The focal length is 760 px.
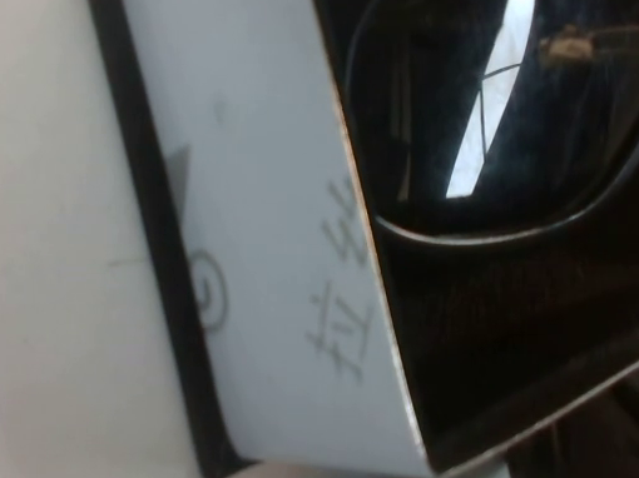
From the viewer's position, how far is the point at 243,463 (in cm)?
9.4

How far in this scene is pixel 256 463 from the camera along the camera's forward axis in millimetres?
95

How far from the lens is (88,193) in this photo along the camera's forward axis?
0.09 meters

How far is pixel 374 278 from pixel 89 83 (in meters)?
0.05

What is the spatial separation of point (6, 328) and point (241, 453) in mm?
31

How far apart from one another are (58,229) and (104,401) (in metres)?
0.02

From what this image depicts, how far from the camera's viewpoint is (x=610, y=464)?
0.08m

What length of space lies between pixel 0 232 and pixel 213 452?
0.119 feet

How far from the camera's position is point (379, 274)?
0.07 meters

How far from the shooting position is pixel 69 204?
3.40 inches

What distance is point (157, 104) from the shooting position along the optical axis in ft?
0.30

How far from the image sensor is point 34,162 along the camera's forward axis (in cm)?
8.5

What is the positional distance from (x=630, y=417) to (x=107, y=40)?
0.08 m

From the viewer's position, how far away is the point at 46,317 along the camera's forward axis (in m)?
0.08

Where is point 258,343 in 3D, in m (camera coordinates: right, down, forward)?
(-0.007, 0.012, 0.083)

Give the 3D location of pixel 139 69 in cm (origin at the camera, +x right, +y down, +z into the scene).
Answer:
(-2.2, -2.1, 9.3)

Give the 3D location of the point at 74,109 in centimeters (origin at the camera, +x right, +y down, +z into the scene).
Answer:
(-2.9, -1.5, 8.9)

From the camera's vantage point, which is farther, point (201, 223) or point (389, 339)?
point (201, 223)

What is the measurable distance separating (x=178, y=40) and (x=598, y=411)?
0.215 ft

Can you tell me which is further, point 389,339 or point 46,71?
point 46,71

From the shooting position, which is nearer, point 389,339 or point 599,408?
point 389,339
